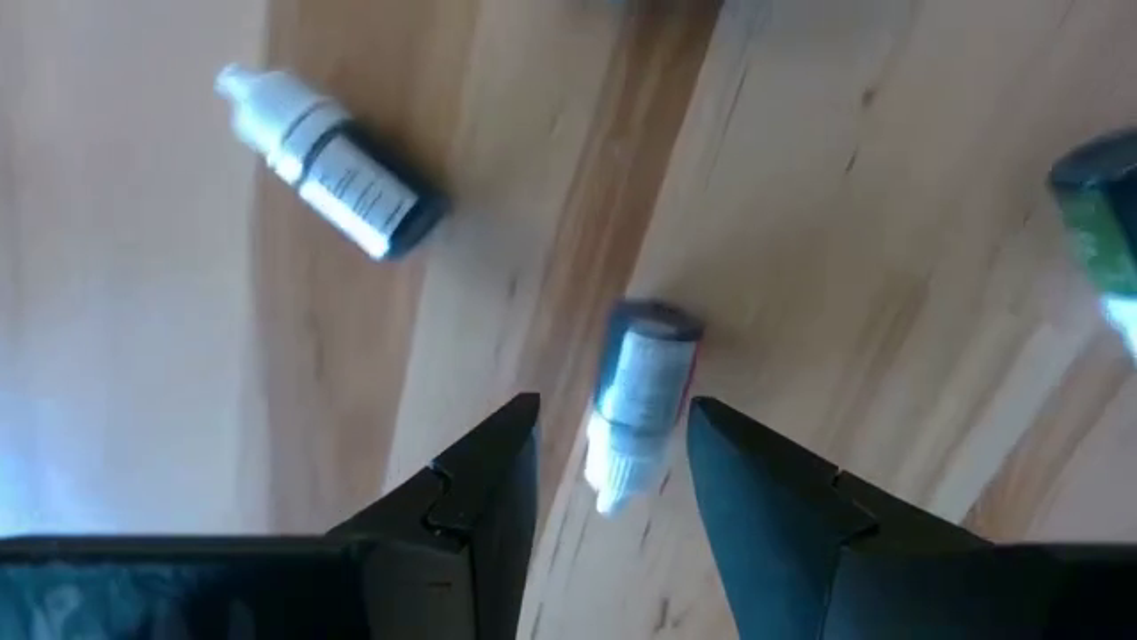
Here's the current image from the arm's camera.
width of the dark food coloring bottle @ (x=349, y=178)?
~1.8 cm.
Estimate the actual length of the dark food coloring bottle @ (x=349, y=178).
~4.9 cm.
